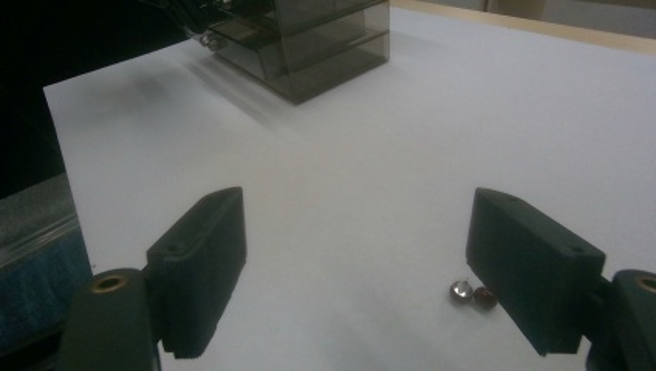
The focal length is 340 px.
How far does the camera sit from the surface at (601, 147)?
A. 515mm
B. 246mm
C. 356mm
B.
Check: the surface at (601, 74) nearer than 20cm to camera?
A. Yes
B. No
B.
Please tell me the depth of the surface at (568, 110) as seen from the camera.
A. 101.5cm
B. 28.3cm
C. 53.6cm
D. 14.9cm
B.
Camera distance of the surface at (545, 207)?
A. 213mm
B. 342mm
A.
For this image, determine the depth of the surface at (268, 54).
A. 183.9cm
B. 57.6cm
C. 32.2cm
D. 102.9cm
C.
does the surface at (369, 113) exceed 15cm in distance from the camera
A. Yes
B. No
A.
